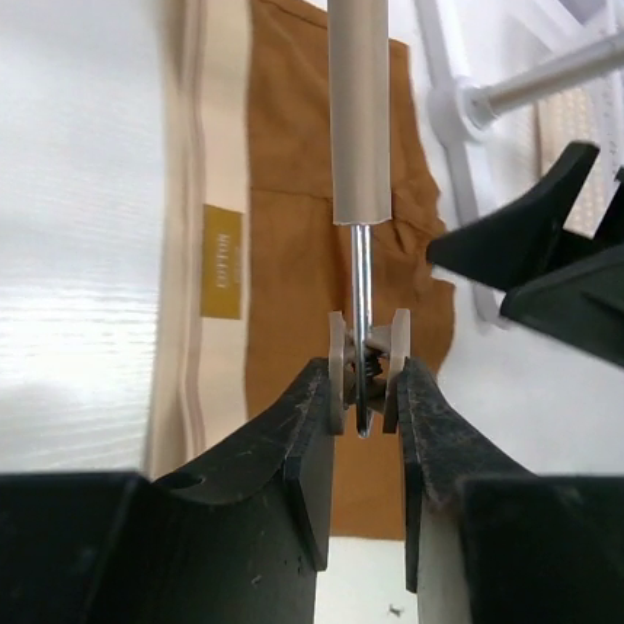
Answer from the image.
(1) How long is the small gold label physically? Report lengths in inches. Roughly is fine. Leave out the unit.
Solution: 2
(2) From the camera, how far is the small gold label? Report lengths in inches. Roughly is fine. Leave out the unit.
Solution: 12
(3) Can the hand, opened 2 inches, get around the small gold label?
Solution: yes
(4) If you measured straight from the cloth at (300, 255) to the small gold label at (221, 243) with a ruler, what would you get? Report lengths in inches. Roughly is fine. Leave out the unit.
Solution: 2
